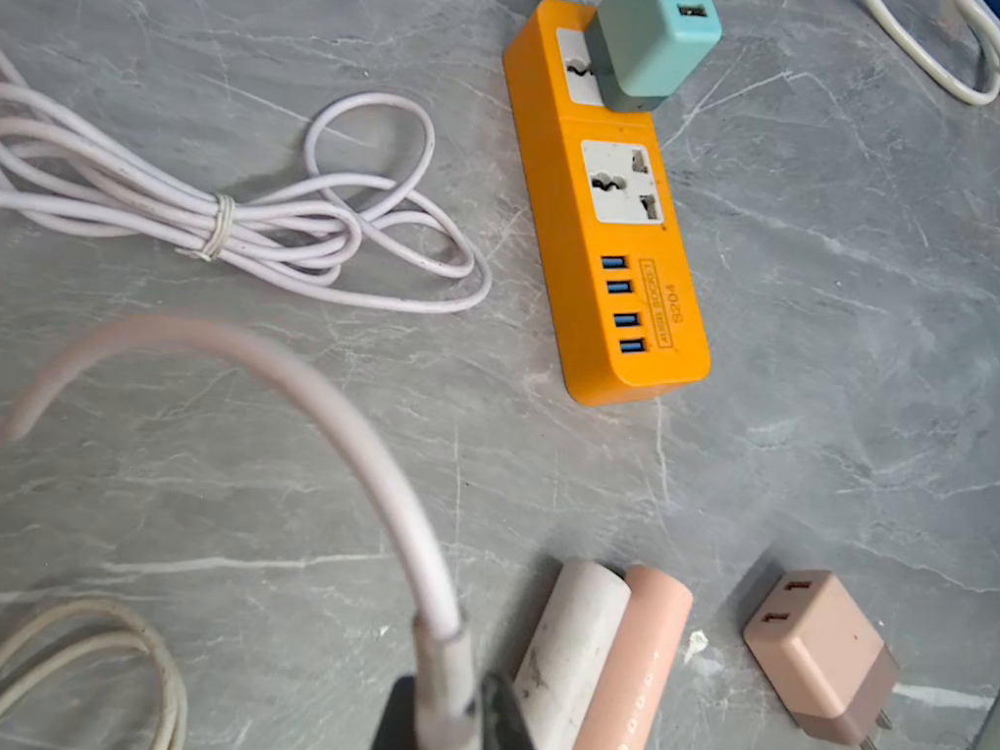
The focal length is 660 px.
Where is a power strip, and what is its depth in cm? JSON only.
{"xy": [622, 294], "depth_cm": 25.2}
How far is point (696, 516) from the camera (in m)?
0.273
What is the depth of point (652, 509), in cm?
26.6
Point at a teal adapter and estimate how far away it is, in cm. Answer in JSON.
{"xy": [655, 28], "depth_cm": 24.1}
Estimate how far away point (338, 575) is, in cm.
21.3
